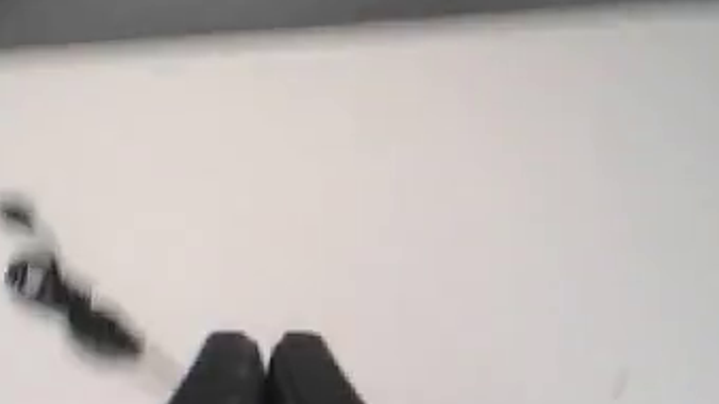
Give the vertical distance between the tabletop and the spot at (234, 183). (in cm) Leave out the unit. 0.0
